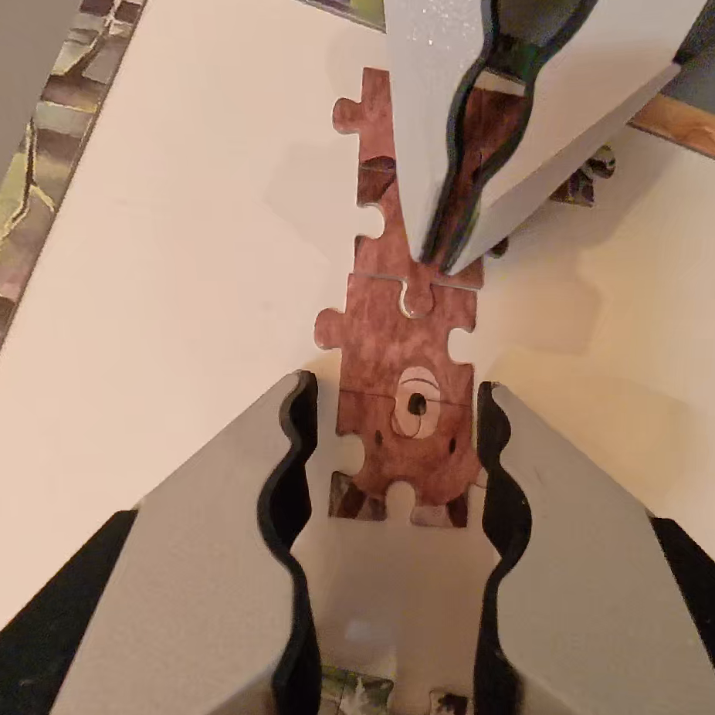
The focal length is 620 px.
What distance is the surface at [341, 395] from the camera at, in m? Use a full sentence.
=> The range from the camera to the surface at [341, 395] is 0.155 m.
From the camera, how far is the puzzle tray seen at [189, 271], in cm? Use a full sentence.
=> The puzzle tray seen at [189, 271] appears at a camera distance of 16.1 cm.
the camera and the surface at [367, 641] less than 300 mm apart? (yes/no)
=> Yes
